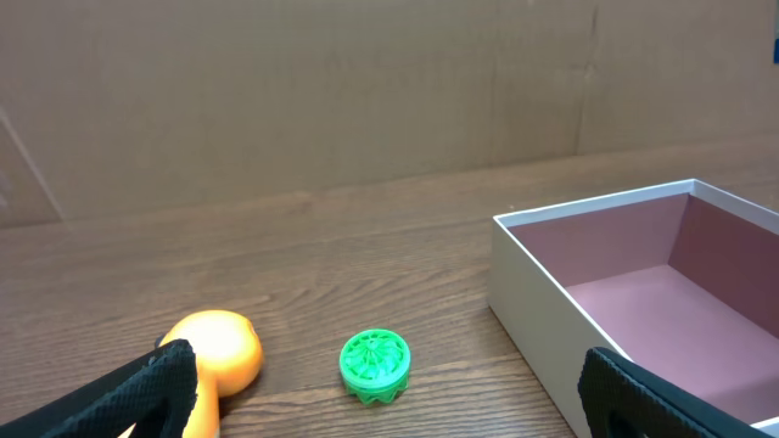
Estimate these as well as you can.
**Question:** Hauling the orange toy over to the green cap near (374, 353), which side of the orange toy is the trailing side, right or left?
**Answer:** left

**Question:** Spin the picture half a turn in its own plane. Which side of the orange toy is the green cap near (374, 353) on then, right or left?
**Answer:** left

